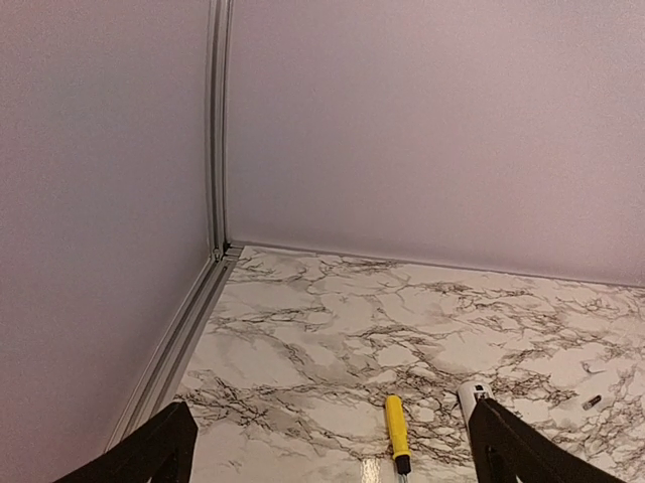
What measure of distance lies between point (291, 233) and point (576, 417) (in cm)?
59.0

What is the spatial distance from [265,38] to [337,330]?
18.99 inches

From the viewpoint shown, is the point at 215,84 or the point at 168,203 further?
the point at 215,84

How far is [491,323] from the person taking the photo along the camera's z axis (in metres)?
0.514

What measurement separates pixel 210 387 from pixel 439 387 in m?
0.285

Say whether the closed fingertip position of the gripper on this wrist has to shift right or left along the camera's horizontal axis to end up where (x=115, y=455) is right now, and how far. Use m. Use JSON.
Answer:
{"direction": "left", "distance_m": 0.051}

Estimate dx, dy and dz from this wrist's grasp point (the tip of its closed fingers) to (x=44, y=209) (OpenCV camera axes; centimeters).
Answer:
(-23.0, -8.4, 11.4)

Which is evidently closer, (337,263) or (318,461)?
(318,461)

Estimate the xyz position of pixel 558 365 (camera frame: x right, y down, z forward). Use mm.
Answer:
(362, 185, 430)

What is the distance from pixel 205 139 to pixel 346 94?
0.848ft

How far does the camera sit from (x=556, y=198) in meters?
0.594

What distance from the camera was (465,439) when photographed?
0.329 meters

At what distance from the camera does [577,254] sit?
0.653 metres

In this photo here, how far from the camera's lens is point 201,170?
1.847 feet

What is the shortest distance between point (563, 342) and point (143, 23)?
2.507ft

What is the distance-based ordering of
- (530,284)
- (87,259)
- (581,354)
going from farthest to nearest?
(530,284), (581,354), (87,259)

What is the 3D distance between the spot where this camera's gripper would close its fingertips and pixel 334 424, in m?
0.285

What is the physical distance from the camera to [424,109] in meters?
0.536

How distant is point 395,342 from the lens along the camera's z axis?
1.517ft

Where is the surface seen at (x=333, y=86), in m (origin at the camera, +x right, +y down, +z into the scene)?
(0.007, -0.273, 0.528)

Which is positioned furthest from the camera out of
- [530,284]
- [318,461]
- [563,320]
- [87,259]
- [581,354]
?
[530,284]

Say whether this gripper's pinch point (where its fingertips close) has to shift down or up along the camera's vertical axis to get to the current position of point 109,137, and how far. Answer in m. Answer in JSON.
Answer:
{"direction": "up", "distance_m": 0.166}

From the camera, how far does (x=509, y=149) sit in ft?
1.827

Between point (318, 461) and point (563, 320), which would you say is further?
point (563, 320)

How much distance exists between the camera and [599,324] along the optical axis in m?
0.521

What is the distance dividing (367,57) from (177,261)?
0.452m

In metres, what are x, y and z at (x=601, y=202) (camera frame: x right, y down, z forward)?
(0.608, -0.102, 0.588)
